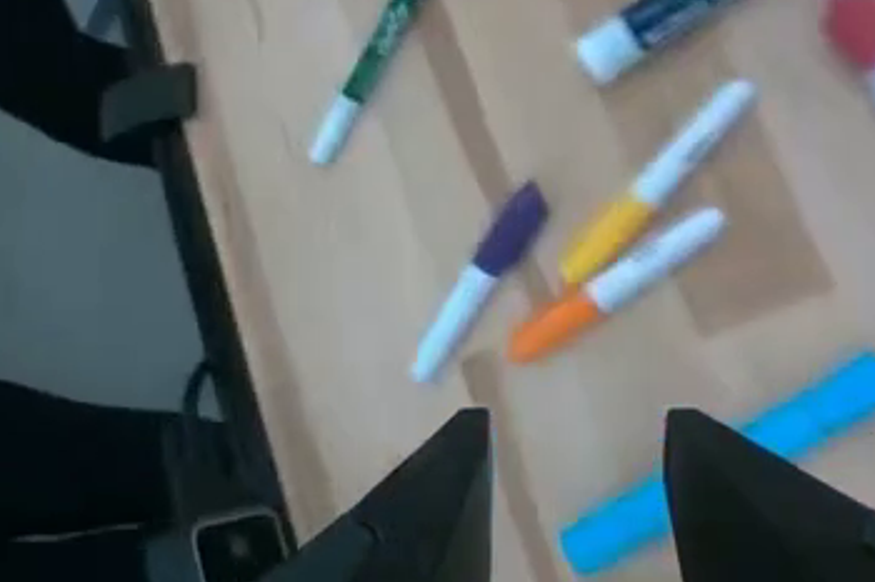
Which one, the purple-capped marker at (516, 226) or the light-blue marker at (856, 393), is closer to the gripper's fingertips? light-blue marker
In this view, is the orange marker at (673, 246) located to the right of the fingertips? Reply YES or NO. YES.
From the light-blue marker at (856, 393), which vertical direction in the image leads to the orange marker at (673, 246)? Say up or down. up
Moving the gripper 3 inches ahead, are its fingertips carried past the orange marker at (673, 246)? Reply YES or NO. NO.
